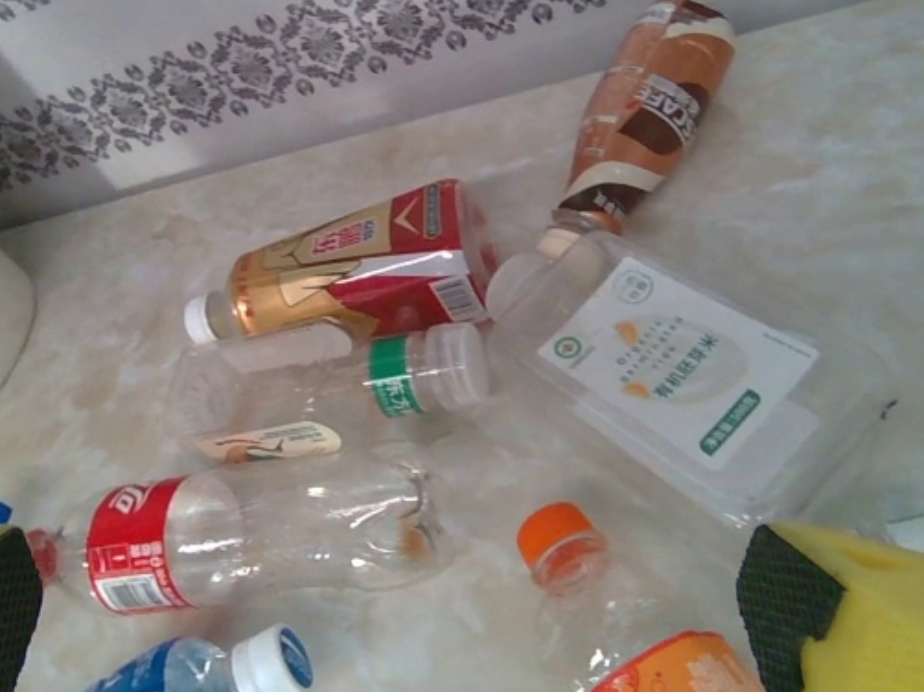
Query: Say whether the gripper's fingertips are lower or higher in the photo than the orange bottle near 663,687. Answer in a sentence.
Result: In the photo, the gripper's fingertips appear higher than the orange bottle near 663,687.
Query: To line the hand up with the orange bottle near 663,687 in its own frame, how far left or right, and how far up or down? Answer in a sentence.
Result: The alignment correction needed for the orange bottle near 663,687 in the gripper frame is 3 in to the right and 5 in down.
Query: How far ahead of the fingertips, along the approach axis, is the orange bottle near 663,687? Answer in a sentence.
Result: The axial distance from the jaws to the orange bottle near 663,687 is 3 in.
